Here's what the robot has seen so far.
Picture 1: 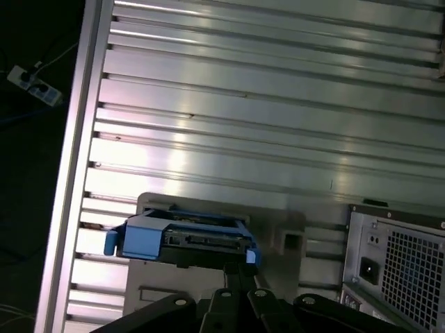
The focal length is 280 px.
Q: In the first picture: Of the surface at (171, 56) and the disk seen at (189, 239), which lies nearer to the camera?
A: the disk seen at (189, 239)
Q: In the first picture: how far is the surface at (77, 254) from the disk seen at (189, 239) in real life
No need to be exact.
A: around 9 in
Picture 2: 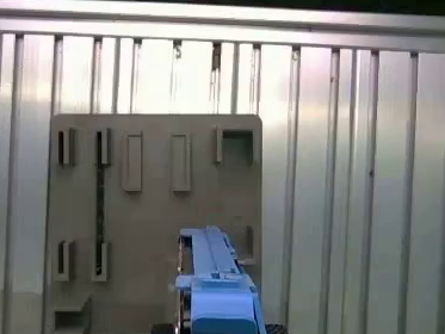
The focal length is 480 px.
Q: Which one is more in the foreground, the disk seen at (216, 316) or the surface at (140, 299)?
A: the disk seen at (216, 316)
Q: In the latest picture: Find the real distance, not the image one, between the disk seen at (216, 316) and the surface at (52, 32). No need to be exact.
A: around 16 in
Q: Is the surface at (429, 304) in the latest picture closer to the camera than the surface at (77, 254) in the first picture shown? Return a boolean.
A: false
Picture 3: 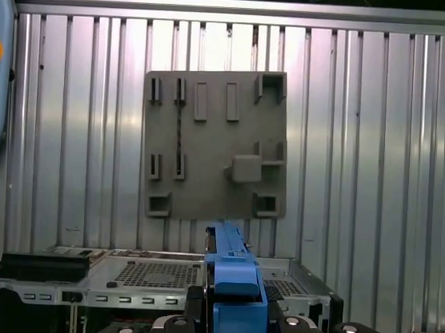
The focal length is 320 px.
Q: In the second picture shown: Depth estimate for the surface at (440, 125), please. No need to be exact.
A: around 20 in
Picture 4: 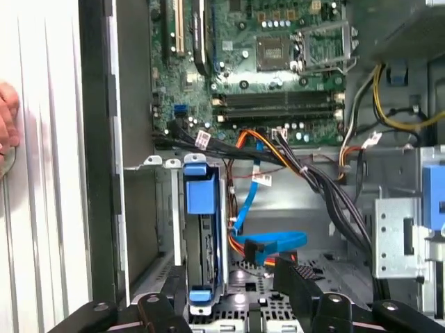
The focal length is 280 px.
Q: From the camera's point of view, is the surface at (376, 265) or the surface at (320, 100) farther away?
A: the surface at (320, 100)
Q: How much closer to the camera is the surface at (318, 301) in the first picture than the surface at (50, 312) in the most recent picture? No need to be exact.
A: 11 in
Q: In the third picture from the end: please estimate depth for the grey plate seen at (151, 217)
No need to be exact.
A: around 18 in
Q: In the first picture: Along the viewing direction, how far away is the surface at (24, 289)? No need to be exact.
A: around 45 in
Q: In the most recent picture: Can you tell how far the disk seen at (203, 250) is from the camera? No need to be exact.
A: around 9 in
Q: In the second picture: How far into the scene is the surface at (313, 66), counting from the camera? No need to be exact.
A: around 19 in
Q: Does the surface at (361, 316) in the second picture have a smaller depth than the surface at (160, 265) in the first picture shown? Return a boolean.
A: false
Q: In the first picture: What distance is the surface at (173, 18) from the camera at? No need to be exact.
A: around 15 in
